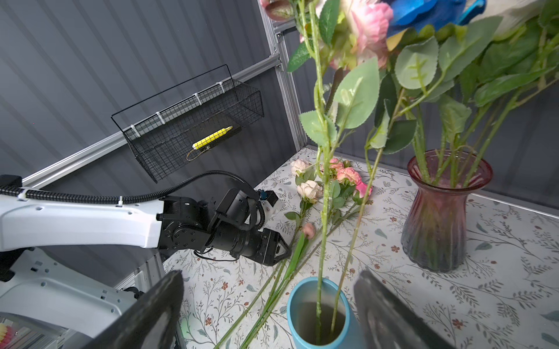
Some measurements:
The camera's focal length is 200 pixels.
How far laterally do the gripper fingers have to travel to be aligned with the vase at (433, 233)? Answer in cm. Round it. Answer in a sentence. In the left-right direction, the vase at (433, 233) is displaced from the claw by 28 cm right.
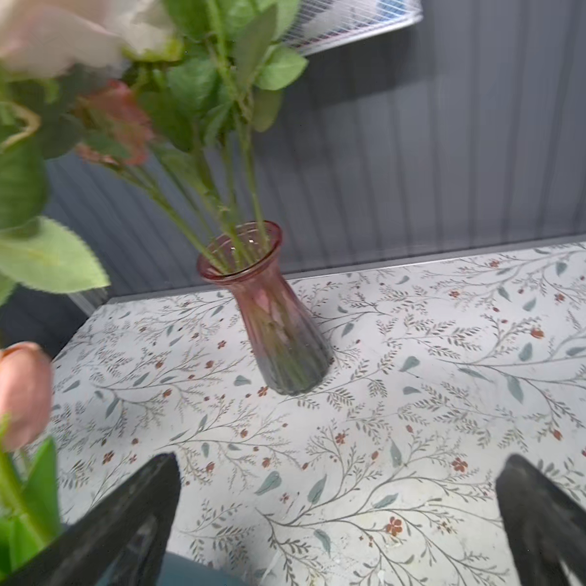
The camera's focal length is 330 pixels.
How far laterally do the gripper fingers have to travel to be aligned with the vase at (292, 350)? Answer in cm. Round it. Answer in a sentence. In the left-right direction, the vase at (292, 350) is displaced from the claw by 6 cm left.
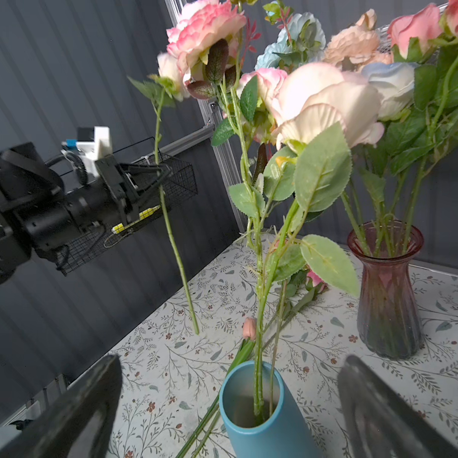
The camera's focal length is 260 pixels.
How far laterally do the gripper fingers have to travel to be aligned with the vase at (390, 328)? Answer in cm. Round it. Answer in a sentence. In the left-right direction, the vase at (390, 328) is displaced from the claw by 25 cm right.
